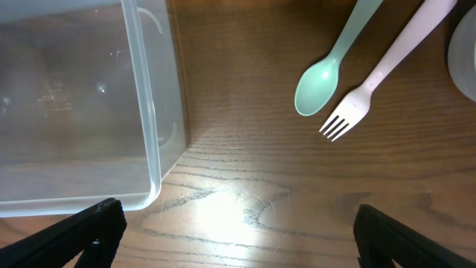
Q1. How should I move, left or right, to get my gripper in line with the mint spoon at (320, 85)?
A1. Right.

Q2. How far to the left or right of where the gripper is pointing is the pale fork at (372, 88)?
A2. 0.126 meters to the right.

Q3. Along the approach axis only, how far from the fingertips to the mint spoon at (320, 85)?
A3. 0.152 meters.

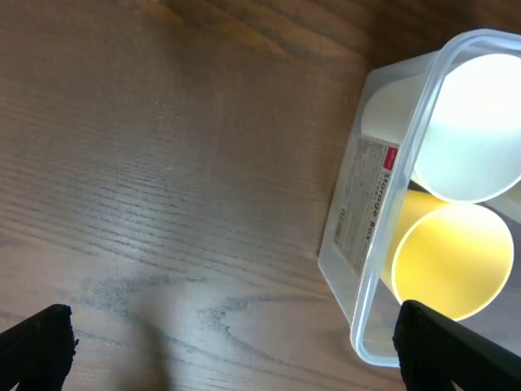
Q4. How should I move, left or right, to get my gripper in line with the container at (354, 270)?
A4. Right.

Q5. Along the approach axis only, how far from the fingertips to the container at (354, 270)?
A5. 0.100 meters.

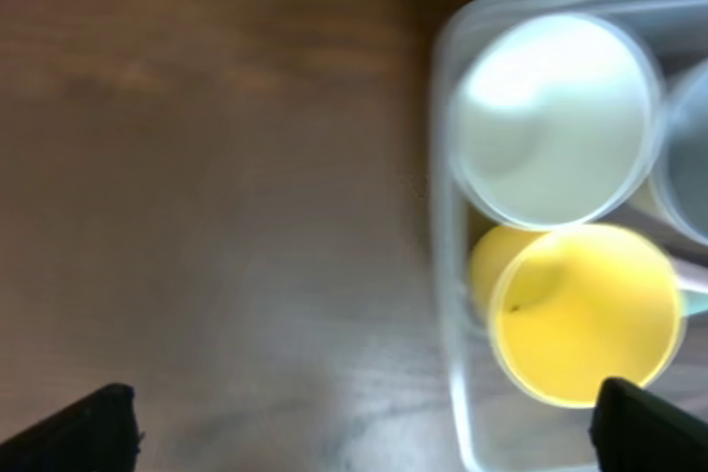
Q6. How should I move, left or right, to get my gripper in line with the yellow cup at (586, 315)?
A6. Right.

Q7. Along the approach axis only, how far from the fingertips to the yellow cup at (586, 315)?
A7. 0.116 meters.

